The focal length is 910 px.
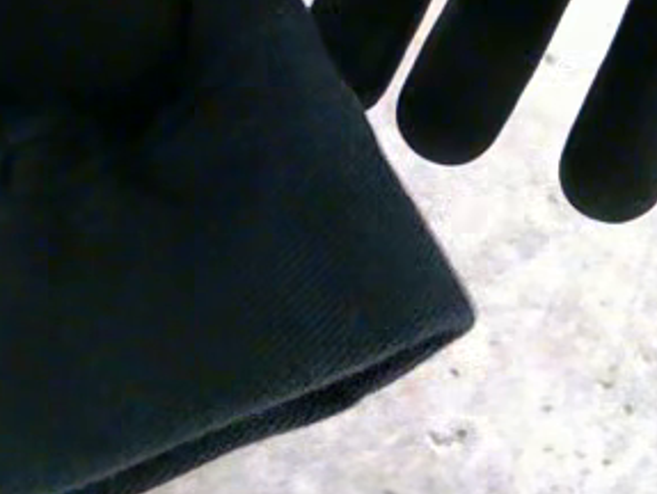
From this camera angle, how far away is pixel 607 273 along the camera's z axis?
647mm

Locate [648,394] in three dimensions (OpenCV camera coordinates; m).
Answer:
(0.216, 0.099, 0.614)

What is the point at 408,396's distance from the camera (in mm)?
634

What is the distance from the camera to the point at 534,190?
67.8 cm

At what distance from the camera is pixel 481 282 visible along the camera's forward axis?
25.85 inches

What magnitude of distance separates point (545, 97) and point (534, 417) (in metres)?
0.25

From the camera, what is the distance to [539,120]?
2.293ft

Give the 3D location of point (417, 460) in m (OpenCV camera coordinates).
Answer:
(0.060, 0.143, 0.615)

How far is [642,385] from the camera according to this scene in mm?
617

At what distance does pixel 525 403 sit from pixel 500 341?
0.05 meters

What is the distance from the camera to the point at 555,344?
63.3 centimetres

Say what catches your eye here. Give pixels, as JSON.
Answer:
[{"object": "garment", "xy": [67, 312]}]

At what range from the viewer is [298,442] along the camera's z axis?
0.63 metres
